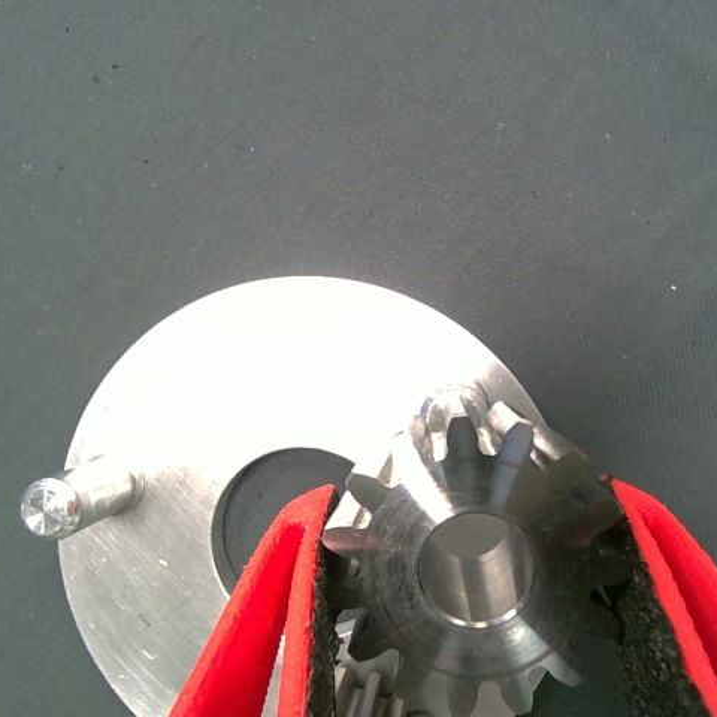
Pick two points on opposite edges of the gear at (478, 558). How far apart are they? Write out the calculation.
Actual size ~ 3.9 cm
Edges: (396, 676), (563, 437)
Apparent size = sqrt((563 - 396)**2 + (676 - 437)**2) = 292 px
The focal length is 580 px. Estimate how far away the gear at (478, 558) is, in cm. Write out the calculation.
Depth = focal length * actual size / apparent size = 580 * 3.9 / 292 = 7.7 cm
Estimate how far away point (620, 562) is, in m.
0.078
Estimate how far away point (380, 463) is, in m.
0.081
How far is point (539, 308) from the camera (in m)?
0.145
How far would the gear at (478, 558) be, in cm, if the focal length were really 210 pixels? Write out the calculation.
Depth = focal length * actual size / apparent size = 210 * 3.9 / 292 = 2.8 cm
